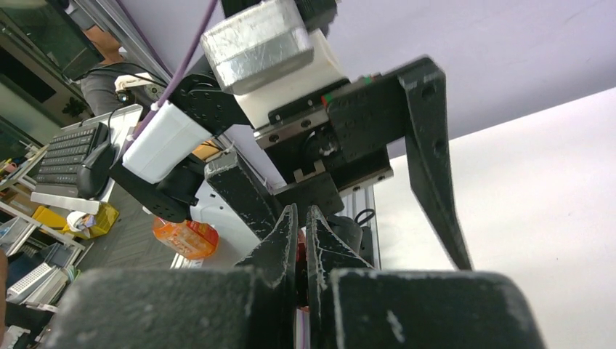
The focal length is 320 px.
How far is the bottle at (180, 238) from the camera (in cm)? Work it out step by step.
True span: about 14.9 cm
Edge pixels: (155, 235), (217, 243)
Span in the image = sqrt((217 - 155)^2 + (243 - 235)^2) = 63 px
Depth = focal length * true span / span in the image = 320 * 14.9 / 63 = 75.7 cm
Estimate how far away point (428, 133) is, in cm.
16.7
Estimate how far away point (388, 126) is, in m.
0.185
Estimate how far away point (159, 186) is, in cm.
42.7
